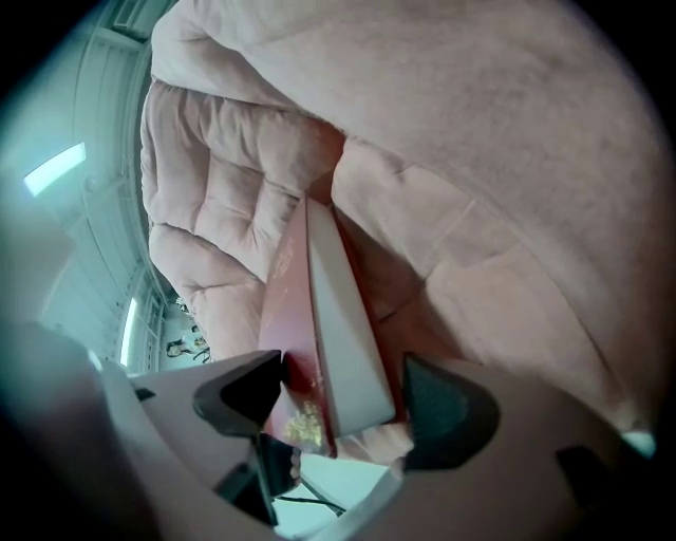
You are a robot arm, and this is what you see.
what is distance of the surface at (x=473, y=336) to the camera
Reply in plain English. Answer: Looks like 0.079 meters.
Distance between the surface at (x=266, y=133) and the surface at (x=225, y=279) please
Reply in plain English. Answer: roughly 0.316 meters
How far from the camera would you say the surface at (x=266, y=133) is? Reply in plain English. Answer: It's roughly 0.170 meters from the lens.
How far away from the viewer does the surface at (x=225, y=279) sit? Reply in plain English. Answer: Close to 0.333 meters.
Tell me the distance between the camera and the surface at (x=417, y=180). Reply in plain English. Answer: 0.099 meters.
